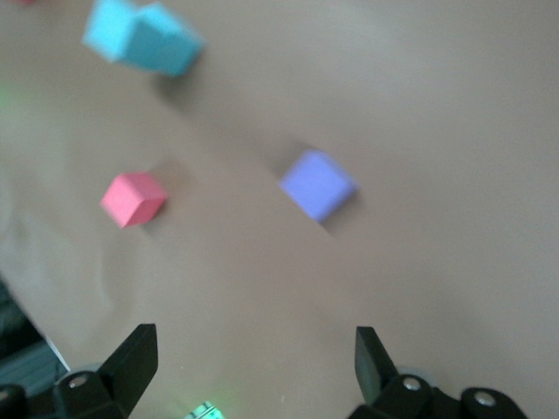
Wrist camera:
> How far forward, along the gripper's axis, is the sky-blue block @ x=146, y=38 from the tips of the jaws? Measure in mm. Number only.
301
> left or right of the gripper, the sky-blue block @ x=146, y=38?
left
